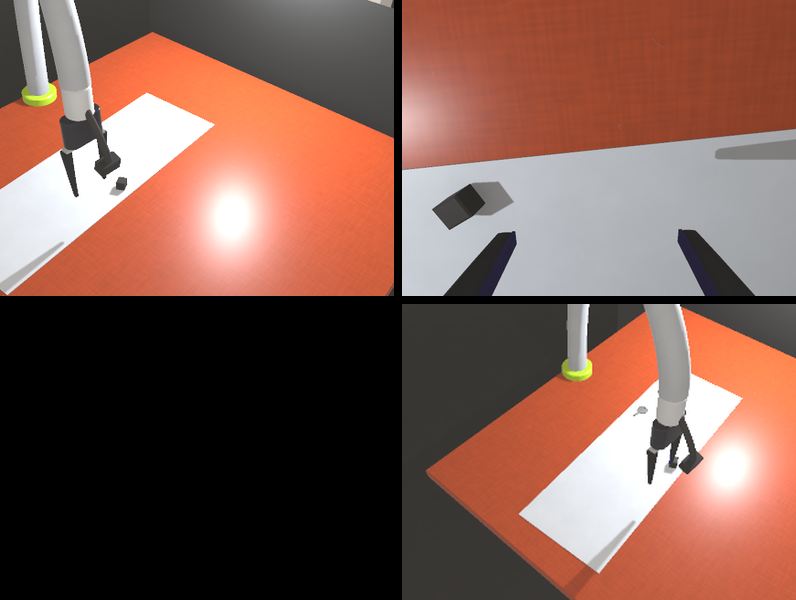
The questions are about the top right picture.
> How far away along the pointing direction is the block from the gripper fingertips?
~6.9 centimetres
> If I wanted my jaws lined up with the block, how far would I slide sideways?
Left by 9.4 centimetres
